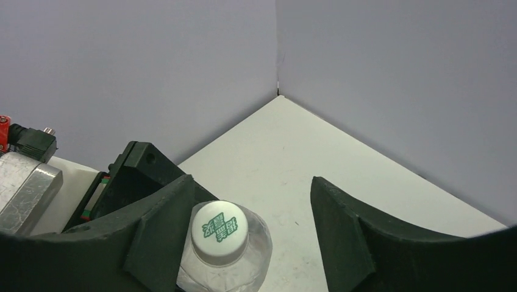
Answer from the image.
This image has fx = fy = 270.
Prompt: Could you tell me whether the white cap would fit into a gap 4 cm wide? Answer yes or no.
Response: Yes

